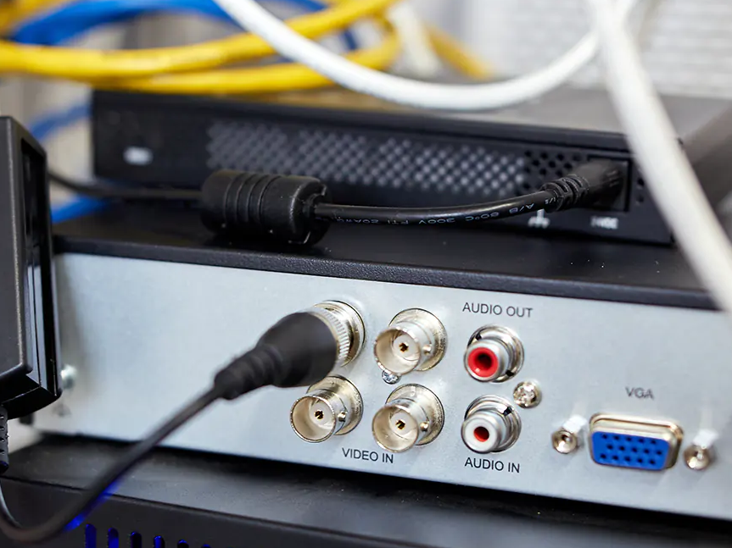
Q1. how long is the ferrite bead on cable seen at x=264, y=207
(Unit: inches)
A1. 1.0 inches

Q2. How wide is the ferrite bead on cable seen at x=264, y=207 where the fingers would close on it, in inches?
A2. 0.5 inches

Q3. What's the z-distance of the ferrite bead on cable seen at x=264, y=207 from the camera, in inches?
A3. 14.5 inches

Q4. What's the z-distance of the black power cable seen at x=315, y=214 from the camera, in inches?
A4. 14.5 inches

